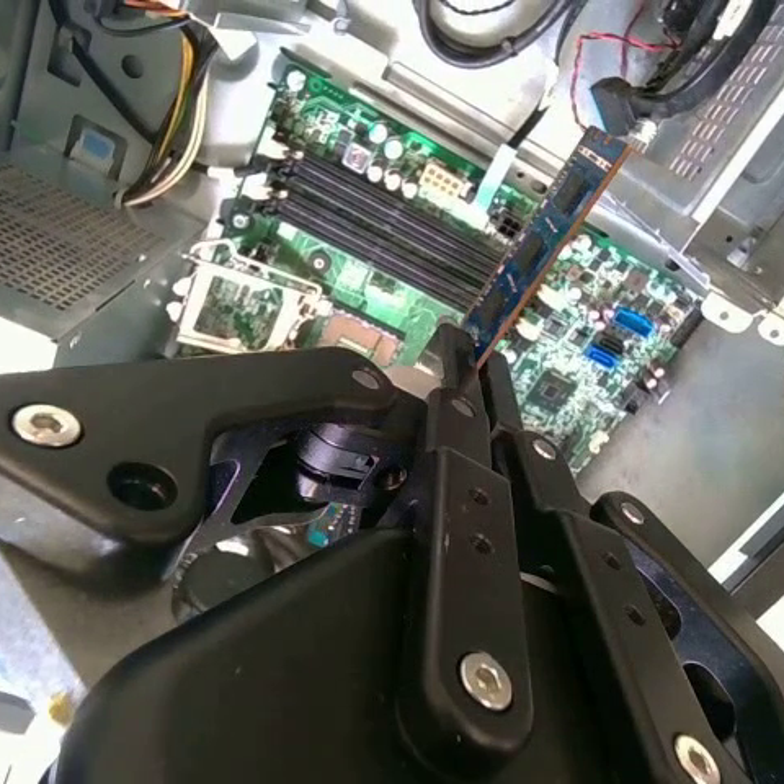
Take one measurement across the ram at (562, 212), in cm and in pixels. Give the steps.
Real size ≈ 5.8 cm
Endpoints: (476, 347), (611, 136)
Size in the image = sqrt((611 - 476)^2 + (347 - 136)^2) = 250 px
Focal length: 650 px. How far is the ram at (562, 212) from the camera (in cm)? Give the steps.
Distance from the camera = focal length * real size / size in the image = 650 * 5.8 / 250 = 15.1 cm
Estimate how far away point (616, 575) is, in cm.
8.9
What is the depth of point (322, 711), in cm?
5.9
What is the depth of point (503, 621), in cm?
7.2
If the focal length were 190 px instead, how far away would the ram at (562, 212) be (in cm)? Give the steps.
Distance from the camera = focal length * real size / size in the image = 190 * 5.8 / 250 = 4.4 cm
